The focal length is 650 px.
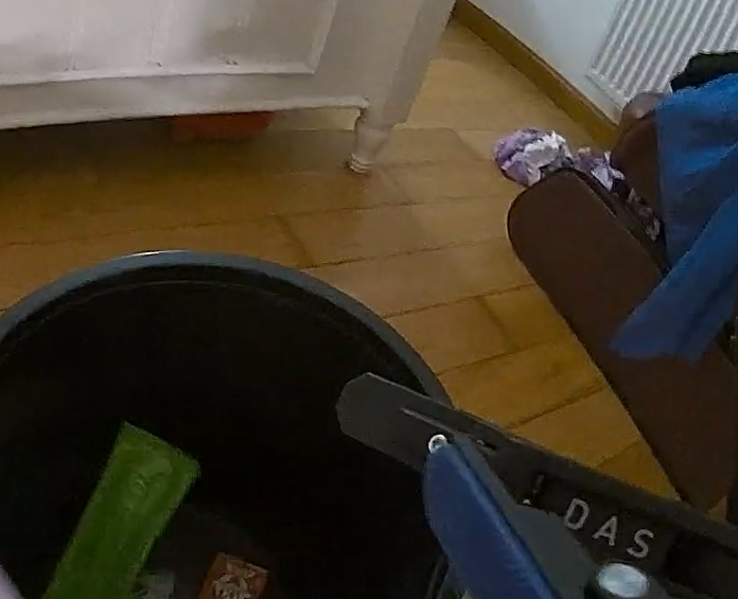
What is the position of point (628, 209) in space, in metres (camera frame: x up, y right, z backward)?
(0.150, 0.465, -1.085)

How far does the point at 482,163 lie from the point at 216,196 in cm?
71.5

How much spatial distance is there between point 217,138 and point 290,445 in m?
0.90

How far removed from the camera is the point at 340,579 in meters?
0.46

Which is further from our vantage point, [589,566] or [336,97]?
[336,97]

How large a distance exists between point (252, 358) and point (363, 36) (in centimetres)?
84.1

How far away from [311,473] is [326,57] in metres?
0.82

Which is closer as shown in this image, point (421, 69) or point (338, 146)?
point (421, 69)

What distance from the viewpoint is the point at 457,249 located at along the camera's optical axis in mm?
1287

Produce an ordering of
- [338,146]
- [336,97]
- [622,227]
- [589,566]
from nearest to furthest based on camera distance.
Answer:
[589,566] → [622,227] → [336,97] → [338,146]

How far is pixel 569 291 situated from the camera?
1214 millimetres

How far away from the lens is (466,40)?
2.15m

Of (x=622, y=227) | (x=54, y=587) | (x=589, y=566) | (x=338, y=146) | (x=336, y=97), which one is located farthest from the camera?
(x=338, y=146)

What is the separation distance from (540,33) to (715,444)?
1.49m

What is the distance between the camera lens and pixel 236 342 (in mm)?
427

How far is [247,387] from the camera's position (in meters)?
0.46

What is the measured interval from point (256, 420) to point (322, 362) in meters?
0.10

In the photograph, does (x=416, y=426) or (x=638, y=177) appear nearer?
(x=416, y=426)

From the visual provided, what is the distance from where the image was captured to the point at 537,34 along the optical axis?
2010mm

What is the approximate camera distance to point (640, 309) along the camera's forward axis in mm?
957

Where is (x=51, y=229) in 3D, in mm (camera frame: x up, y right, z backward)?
(111, -498, -942)

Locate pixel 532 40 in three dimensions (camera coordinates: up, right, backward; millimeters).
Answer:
(841, 589, -2037)

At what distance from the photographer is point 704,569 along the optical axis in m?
0.12
